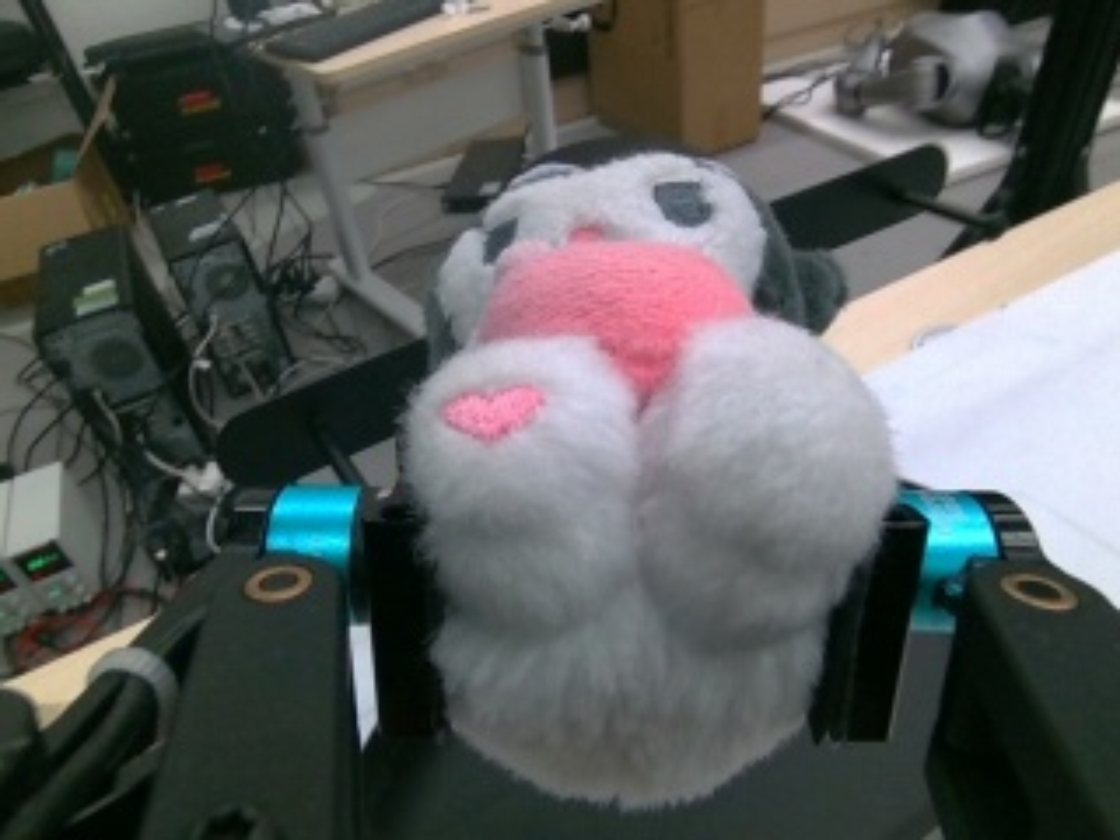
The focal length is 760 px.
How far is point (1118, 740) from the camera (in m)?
0.053
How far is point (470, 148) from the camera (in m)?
2.446
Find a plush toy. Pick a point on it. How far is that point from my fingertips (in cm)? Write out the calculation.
Where the fingertips would meet: at (600, 470), depth: about 11.4 cm
Plush toy: at (652, 474), depth: about 6.4 cm
Ahead = object depth - fingertip depth = 6.4 - 11.4 = -5.0 cm
Right of the fingertips: about 0.0 cm
Down from the fingertips: about -0.3 cm
Distance = sqrt(ahead^2 + right^2 + down^2) = sqrt((-5.0)^2 + 0.0^2 + (-0.3)^2) = 5.0 cm
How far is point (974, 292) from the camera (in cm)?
54.5
